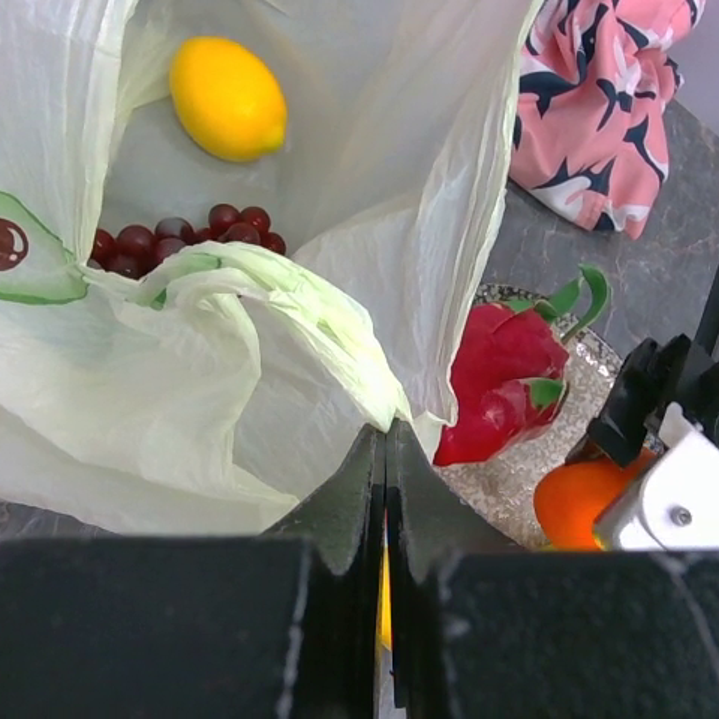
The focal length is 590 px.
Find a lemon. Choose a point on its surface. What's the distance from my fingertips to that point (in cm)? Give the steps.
Where the fingertips would meet: pixel (386, 435), depth ≈ 14.9 cm
Lemon: pixel (228, 98), depth ≈ 36.6 cm
Ahead = object depth - fingertip depth = 36.6 - 14.9 = 21.7 cm
Right of the fingertips ≈ -10.2 cm
Down from the fingertips ≈ -18.4 cm
Straight-line distance = √(ahead² + right² + down²) = √(21.7² + (-10.2)² + (-18.4)²) = 30.2 cm
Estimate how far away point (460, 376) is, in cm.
33.5
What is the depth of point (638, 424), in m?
0.243
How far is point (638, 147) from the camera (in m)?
0.508
